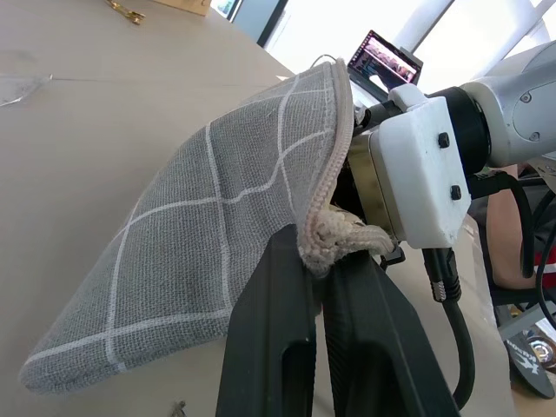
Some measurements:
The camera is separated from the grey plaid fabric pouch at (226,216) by 4.6 inches.
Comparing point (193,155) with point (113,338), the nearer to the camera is point (113,338).
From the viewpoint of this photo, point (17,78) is 8.4 inches away.
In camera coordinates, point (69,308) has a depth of 4.3 inches.
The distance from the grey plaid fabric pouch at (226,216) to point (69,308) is 2.3 inches.
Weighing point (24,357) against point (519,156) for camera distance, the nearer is point (24,357).
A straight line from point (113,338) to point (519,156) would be 7.1 inches long.
